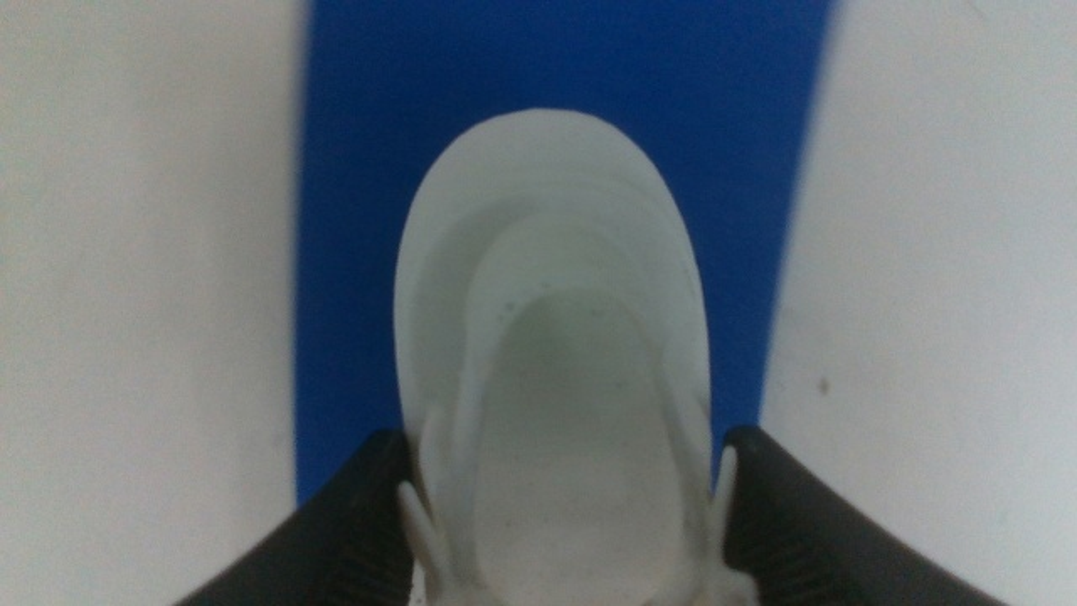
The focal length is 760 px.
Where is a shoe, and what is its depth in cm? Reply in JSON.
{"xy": [547, 253], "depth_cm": 13.8}
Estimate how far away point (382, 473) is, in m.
0.105
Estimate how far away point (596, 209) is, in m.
0.141
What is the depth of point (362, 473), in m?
0.104
